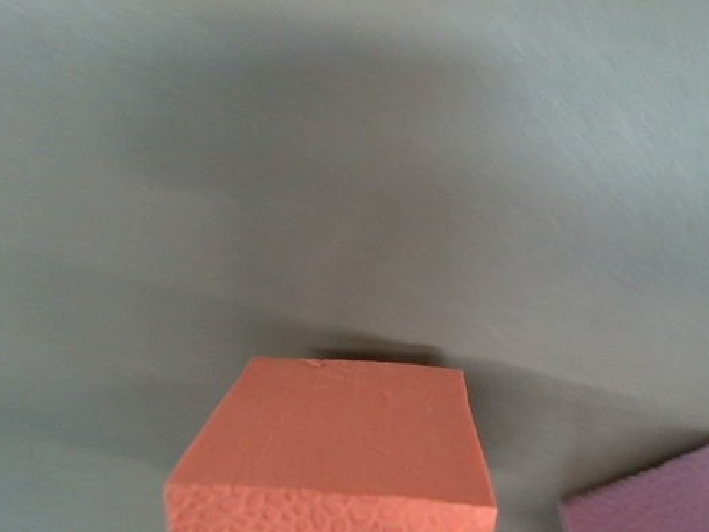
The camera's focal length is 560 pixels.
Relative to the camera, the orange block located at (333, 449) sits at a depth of 0.109 m.
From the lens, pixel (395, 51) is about 0.141 m away.
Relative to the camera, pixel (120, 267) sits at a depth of 0.168 m.
